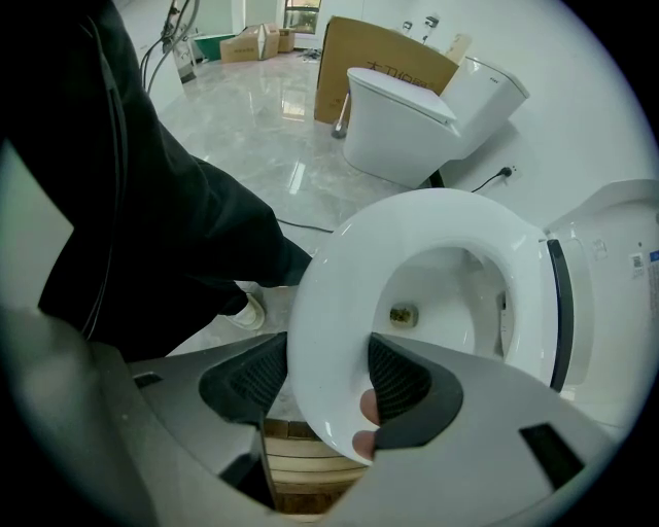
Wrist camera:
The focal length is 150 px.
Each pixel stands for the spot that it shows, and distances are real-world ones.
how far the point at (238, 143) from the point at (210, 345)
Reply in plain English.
The segment joining the point at (238, 143) and the point at (210, 345) has a length of 96.1 cm.
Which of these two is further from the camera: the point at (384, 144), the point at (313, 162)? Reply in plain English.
Of the point at (384, 144) and the point at (313, 162), the camera is farther from the point at (313, 162).
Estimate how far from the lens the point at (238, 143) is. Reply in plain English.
From where the picture was taken, the point at (238, 143) is about 64.2 cm away.
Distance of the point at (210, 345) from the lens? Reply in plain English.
The distance from the camera to the point at (210, 345) comes out to 47.3 cm.
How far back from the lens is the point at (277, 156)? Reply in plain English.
The depth at the point at (277, 156) is 66.1 cm.
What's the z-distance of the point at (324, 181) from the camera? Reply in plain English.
Along the camera's viewing axis, the point at (324, 181) is 67.3 cm out.
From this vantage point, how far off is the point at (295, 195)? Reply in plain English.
The point at (295, 195) appears at a camera distance of 63.1 cm.
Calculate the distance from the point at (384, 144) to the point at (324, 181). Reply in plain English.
The actual distance between the point at (384, 144) and the point at (324, 181) is close to 30.6 cm.
